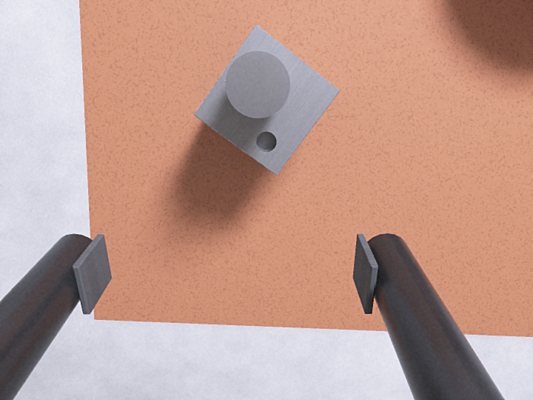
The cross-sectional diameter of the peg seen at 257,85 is 31 mm.
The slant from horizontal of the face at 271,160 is 0°.
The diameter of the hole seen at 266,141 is 13 mm.
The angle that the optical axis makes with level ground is 76°.
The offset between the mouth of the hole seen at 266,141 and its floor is 13 mm.
